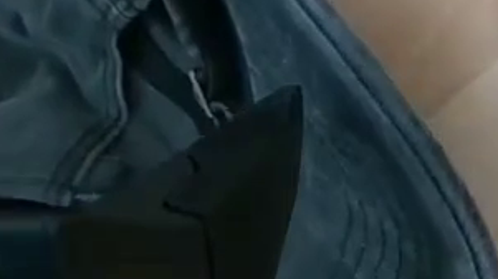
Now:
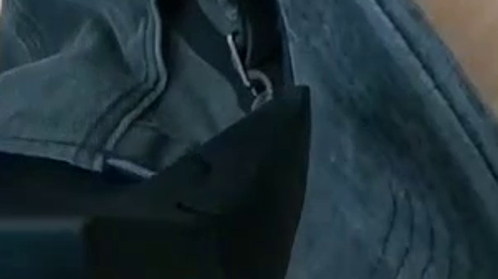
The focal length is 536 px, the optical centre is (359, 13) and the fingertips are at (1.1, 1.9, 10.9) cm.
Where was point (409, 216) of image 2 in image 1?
[363, 220]
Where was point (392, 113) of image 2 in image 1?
[347, 134]
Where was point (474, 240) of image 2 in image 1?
[418, 234]
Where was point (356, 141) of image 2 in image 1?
[314, 159]
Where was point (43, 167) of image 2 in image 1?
[11, 207]
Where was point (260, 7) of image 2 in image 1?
[221, 44]
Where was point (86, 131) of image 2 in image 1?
[53, 169]
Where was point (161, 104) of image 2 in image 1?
[123, 138]
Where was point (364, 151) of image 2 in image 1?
[322, 167]
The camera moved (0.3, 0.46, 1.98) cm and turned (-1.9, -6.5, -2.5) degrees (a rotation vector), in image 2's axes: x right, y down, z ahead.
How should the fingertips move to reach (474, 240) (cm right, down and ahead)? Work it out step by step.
Same point in image 1: (418, 234)
Lens distortion: small
With the camera's turn undone = (418, 234) rotated by (1.9, 6.5, 2.5) degrees = (470, 221)
Disparity in y = 221 - 240 = -19 px
Pixels from centre = 221 - 13 = 208 px
Depth = (focal length * move down - pixels from centre * move ahead) / disparity = (536 * 0.46 - 208 * 1.98) / (-19) = (246.56 - 411.84) / (-19) = -165.28 / (-19) = 8.7 cm
Right of the camera = (x - centre x) * depth / focal length = (474 - 359) * 8.7 / 536 = 1.9 cm
Down from the camera = (y - centre y) * depth / focal length = (240 - 13) * 8.7 / 536 = 3.7 cm
From the fingertips = (right, down, depth) - fingertips = (1.9, 3.7, 8.7) - (1.1, 1.9, 10.9) = (0.8, 1.8, -2.2) cm
Between the fingers? maybe
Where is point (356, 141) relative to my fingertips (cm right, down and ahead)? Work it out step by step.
Same point in image 1: (314, 159)
Lens distortion: small
With the camera's turn undone = (314, 159) rotated by (1.9, 6.5, 2.5) degrees = (369, 139)
Disparity in x = 369 - 356 = 13 px
Pixels from centre = 369 - 359 = 10 px
Depth = (focal length * move right - pixels from centre * move ahead) / disparity = (536 * 0.3 - 10 * 1.98) / 13 = (160.8 - 19.8) / 13 = 141 / 13 = 10.8 cm
Right of the camera = (x - centre x) * depth / focal length = (356 - 359) * 10.8 / 536 = -0.1 cm
Down from the camera = (y - centre y) * depth / focal length = (141 - 13) * 10.8 / 536 = 2.6 cm
From the fingertips = (right, down, depth) - fingertips = (-0.1, 2.6, 10.8) - (1.1, 1.9, 10.9) = (-1.2, 0.7, -0.1) cm
Between the fingers? yes
